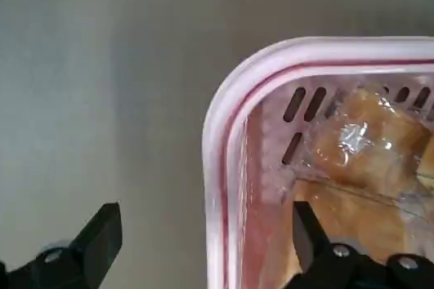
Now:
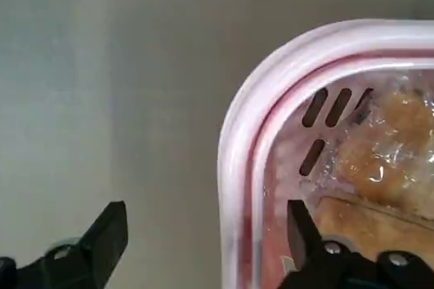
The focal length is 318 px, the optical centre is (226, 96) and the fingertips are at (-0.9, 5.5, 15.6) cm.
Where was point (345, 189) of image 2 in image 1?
[315, 173]
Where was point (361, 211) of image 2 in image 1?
[329, 192]
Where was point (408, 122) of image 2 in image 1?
[366, 115]
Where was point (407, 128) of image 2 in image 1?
[366, 121]
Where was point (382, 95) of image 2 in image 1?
[346, 93]
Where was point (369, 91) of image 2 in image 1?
[339, 90]
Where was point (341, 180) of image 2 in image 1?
[312, 165]
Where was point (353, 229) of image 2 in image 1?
[320, 207]
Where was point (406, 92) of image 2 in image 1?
[366, 90]
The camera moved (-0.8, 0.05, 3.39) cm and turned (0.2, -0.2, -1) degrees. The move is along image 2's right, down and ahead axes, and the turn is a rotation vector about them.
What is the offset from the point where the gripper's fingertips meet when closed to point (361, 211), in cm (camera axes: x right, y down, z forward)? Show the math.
In image 1: (329, 192)
Lens distortion: small
With the camera's turn undone = (329, 192) rotated by (-0.2, 0.2, 1) degrees = (329, 195)
Parallax in x = 329 − 361 = -32 px
Pixels from centre = 329 − 226 = 103 px
Depth = (focal length × move right − pixels from centre × move ahead) / parallax = (318 × (-0.8) − 103 × 3.39) / (-32) = (-254.4 − 349.17) / (-32) = -603.57 / (-32) = 18.9 cm
Right of the camera ≈ 8.1 cm
Down from the camera ≈ 6.9 cm
From the fingertips = (right, down, depth) − fingertips = (8.1, 6.9, 18.9) − (-0.9, 5.5, 15.6) = (9.0, 1.4, 3.3) cm
Between the fingers? no
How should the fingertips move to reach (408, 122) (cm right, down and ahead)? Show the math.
In image 1: (366, 115)
Lens distortion: small
With the camera's turn undone = (366, 115) rotated by (-0.2, 0.2, 1) degrees = (367, 119)
Parallax in x = 367 − 408 = -41 px
Pixels from centre = 367 − 226 = 141 px
Depth = (focal length × move right − pixels from centre × move ahead) / parallax = (318 × (-0.8) − 141 × 3.39) / (-41) = (-254.4 − 477.99) / (-41) = -732.39 / (-41) = 17.9 cm
Right of the camera = (x − centre x) × depth / focal length = (408 − 226) × 17.9 / 318 = 10.2 cm
Down from the camera = (y − centre y) × depth / focal length = (122 − 96) × 17.9 / 318 = 1.5 cm
From the fingertips = (right, down, depth) − fingertips = (10.2, 1.5, 17.9) − (-0.9, 5.5, 15.6) = (11.1, -4.0, 2.3) cm
Between the fingers? no
